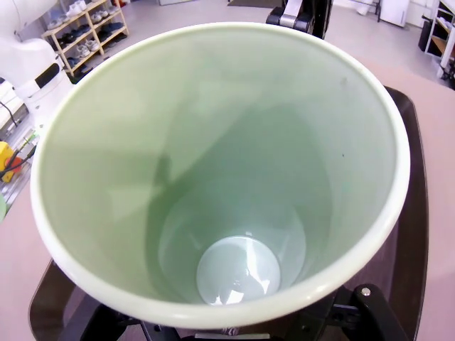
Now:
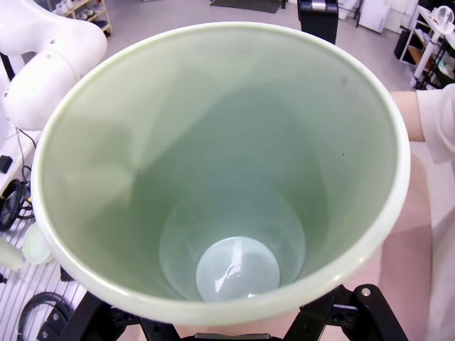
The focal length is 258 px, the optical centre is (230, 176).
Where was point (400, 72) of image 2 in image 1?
[426, 64]
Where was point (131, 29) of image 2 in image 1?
[146, 30]
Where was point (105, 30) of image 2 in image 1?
[121, 32]
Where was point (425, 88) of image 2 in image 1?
[453, 78]
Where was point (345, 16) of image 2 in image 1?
[366, 11]
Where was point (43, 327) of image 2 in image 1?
out of view
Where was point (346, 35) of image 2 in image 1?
[368, 30]
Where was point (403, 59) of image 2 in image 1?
[428, 51]
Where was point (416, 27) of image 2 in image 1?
[438, 15]
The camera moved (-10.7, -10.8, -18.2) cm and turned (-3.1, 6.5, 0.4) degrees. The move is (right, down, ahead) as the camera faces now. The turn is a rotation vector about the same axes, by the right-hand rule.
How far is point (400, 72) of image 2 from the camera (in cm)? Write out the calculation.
Match in image 1: (426, 64)
Lens distortion: too large to triangulate
Estimated depth ≈ 211.9 cm
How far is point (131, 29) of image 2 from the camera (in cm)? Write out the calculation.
Match in image 1: (146, 30)
Lens distortion: too large to triangulate
Estimated depth ≈ 257.7 cm
